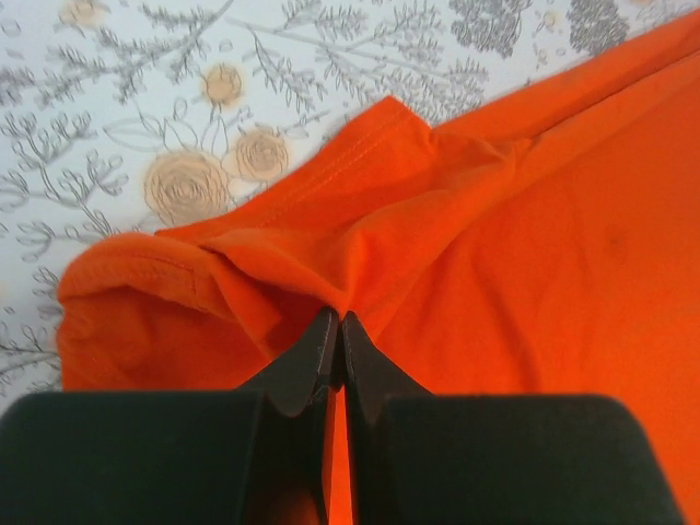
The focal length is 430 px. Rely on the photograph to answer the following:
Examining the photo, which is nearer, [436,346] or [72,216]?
[72,216]

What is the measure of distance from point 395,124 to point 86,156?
15.5 centimetres

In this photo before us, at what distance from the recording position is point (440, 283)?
25.0 centimetres

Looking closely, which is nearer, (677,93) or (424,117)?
(424,117)

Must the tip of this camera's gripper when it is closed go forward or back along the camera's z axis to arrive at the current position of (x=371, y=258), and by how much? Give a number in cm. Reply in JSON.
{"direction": "forward", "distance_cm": 3.0}

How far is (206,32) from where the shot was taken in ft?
0.693

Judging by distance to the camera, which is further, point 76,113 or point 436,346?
point 436,346

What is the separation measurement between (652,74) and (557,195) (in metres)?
0.119

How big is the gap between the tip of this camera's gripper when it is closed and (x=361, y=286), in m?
0.030

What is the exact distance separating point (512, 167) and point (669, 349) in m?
0.203

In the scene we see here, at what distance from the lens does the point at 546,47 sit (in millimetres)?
283

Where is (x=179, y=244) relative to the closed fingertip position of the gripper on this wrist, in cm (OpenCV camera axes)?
(-6.4, -2.7, 2.5)

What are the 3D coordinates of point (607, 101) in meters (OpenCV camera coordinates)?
(0.178, -0.110, 0.283)

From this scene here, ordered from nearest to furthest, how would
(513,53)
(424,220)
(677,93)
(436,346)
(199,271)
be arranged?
(199,271), (424,220), (436,346), (513,53), (677,93)

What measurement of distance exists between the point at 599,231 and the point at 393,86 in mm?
176

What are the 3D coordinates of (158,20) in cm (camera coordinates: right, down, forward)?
(-8.8, -11.8, 20.4)

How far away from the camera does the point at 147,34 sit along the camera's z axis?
20.2cm

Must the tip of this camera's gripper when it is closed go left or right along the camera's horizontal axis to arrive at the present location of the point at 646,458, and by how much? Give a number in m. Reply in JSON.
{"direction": "right", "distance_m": 0.023}

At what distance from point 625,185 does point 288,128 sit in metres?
0.244

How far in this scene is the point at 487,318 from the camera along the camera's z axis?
26.1 centimetres

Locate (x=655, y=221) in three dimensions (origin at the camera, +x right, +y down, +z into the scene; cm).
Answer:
(23.3, -3.3, 31.4)

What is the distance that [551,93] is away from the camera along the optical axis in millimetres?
274

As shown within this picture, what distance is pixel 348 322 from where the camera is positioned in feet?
0.417

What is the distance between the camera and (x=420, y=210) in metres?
0.194

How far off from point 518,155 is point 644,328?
169 mm

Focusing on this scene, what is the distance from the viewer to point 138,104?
20.1cm

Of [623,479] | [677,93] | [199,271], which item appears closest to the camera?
[623,479]
